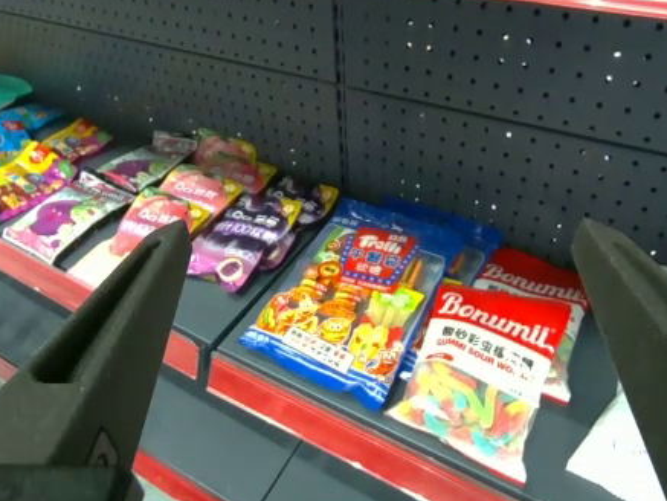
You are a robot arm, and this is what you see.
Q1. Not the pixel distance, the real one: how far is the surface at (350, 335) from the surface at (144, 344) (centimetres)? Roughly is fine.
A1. around 41 cm

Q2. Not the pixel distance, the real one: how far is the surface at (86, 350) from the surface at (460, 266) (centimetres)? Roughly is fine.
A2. around 53 cm

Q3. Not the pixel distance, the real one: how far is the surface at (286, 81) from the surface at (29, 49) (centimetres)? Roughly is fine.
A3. around 57 cm

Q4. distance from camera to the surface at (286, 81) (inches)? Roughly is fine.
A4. around 26 in

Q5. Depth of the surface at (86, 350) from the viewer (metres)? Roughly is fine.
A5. around 0.09 m

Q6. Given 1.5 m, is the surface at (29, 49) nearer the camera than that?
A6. yes

